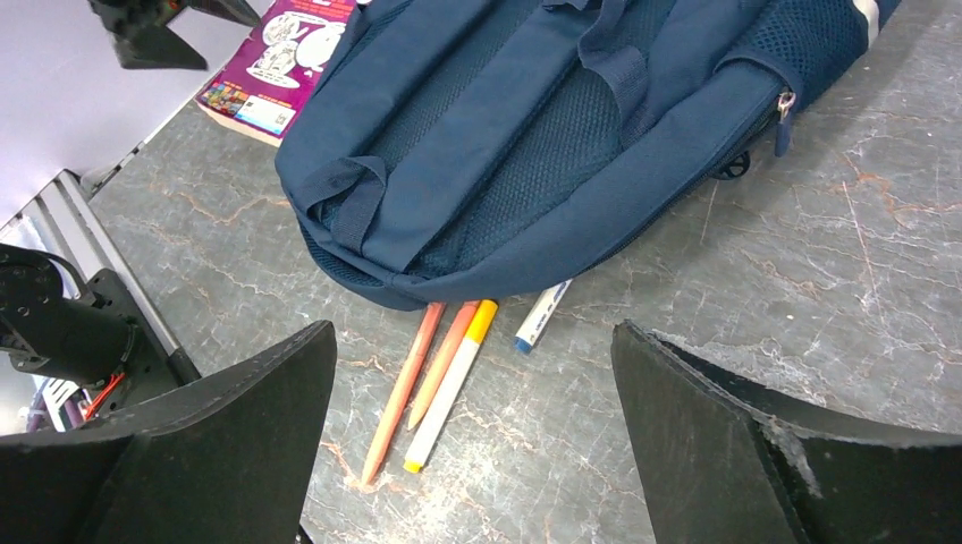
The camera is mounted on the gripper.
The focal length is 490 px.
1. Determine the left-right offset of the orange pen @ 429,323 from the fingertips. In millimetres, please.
33 mm to the left
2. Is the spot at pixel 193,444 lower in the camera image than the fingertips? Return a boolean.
true
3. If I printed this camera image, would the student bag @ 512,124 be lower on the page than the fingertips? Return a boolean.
false
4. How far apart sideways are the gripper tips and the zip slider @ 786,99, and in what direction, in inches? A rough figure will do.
7 in to the right
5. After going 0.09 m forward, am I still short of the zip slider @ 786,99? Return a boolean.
true
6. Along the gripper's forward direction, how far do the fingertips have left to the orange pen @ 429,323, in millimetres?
111 mm
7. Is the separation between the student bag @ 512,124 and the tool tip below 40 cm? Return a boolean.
true
